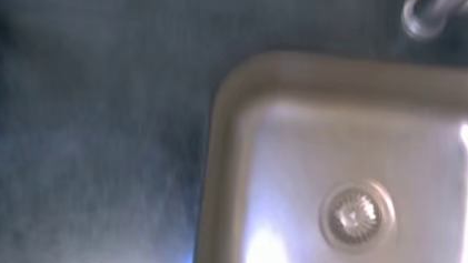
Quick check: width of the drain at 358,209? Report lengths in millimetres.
About 77 mm
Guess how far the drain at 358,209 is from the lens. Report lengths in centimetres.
About 38.3 cm
